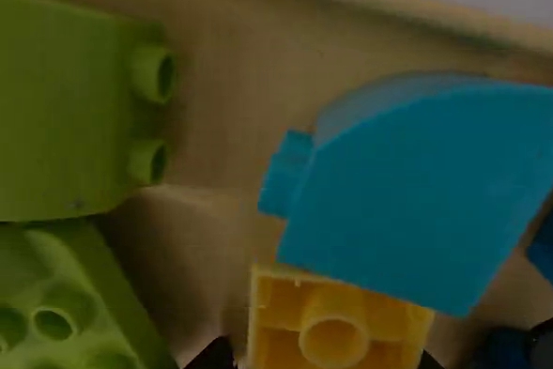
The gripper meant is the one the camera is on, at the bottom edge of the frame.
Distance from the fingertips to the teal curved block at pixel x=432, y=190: 6 cm.
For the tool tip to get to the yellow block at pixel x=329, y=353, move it 0 cm right, 2 cm up and 2 cm back.
